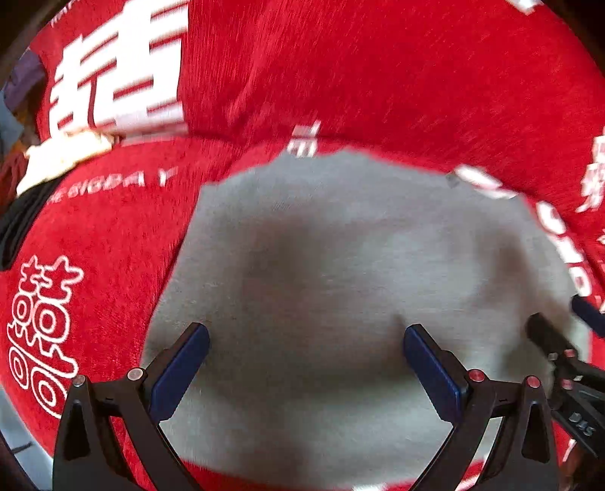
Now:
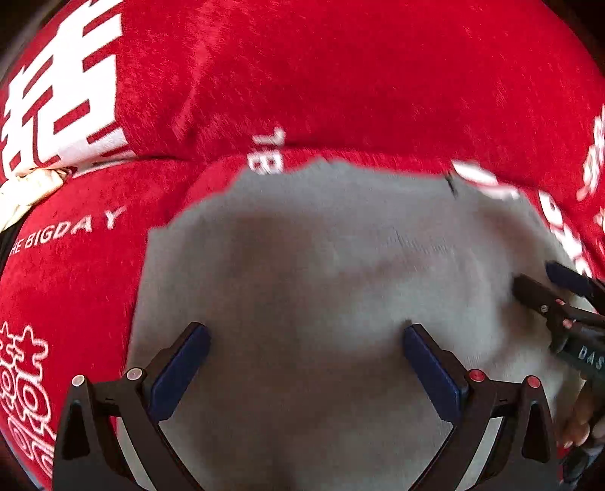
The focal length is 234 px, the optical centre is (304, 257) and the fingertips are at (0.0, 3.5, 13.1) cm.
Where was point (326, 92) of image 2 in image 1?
[356, 99]
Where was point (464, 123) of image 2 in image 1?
[471, 131]
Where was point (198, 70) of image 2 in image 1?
[255, 68]
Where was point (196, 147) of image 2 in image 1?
[244, 131]
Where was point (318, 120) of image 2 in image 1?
[348, 120]
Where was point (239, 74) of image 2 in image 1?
[288, 75]
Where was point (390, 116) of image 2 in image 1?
[406, 122]
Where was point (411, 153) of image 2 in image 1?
[424, 154]
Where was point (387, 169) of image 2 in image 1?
[402, 165]
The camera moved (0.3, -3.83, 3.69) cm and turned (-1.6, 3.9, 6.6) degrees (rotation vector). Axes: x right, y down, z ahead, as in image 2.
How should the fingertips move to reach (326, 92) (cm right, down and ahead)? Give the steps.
Same point in image 1: (356, 99)
Lens distortion: too large to triangulate
Depth by eye ≈ 15.1 cm
Right of the camera ≈ 1.8 cm
Down from the camera ≈ -13.1 cm
From the fingertips = (right, down, depth) − fingertips = (1.8, -13.1, 15.1) − (0.0, 3.5, 13.1) = (1.8, -16.6, 2.0) cm
Between the fingers? no
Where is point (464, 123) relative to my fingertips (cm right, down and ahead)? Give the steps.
Same point in image 1: (471, 131)
Lens distortion: too large to triangulate
Depth by eye ≈ 15.2 cm
Right of the camera ≈ 14.8 cm
Down from the camera ≈ -12.5 cm
From the fingertips = (right, down, depth) − fingertips = (14.8, -12.5, 15.2) − (0.0, 3.5, 13.1) = (14.8, -16.0, 2.1) cm
Between the fingers? no
